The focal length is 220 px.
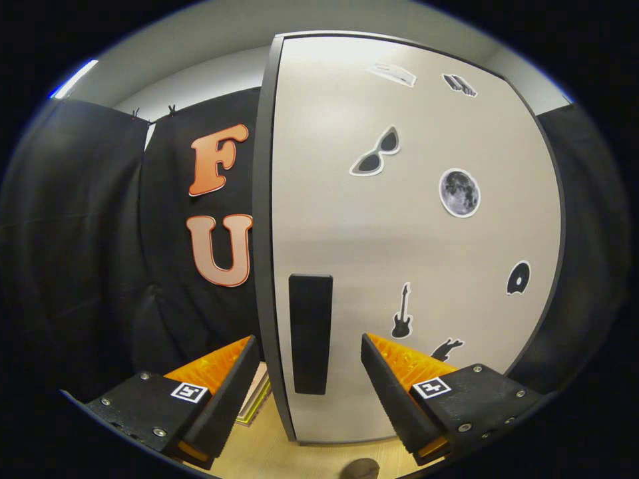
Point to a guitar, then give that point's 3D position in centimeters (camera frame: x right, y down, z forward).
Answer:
[401, 318], at (6.9, 7.4, 16.2)

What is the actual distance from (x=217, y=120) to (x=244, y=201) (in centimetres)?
46.3

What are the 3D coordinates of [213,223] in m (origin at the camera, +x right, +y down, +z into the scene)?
(-0.397, -0.071, 0.750)

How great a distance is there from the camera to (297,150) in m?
0.157

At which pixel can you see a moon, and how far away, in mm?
[459, 193], 149 mm

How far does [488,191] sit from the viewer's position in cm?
14.5

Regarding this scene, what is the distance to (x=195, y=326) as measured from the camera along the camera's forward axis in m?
0.802

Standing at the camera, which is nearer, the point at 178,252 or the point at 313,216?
the point at 313,216

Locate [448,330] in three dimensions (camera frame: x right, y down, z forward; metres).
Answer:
(0.122, 0.095, 0.159)

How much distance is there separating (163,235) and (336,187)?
93.1 cm

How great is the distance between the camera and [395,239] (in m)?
0.157

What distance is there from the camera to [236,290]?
76.1 cm

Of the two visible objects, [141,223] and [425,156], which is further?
[141,223]

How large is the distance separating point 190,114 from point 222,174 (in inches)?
19.06

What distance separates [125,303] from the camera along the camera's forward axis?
0.630 m

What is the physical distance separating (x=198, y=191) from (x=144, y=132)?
2.004ft

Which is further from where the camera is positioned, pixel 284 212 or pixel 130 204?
pixel 130 204

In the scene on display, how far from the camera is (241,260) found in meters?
0.742

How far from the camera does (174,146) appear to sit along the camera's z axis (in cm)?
75.2
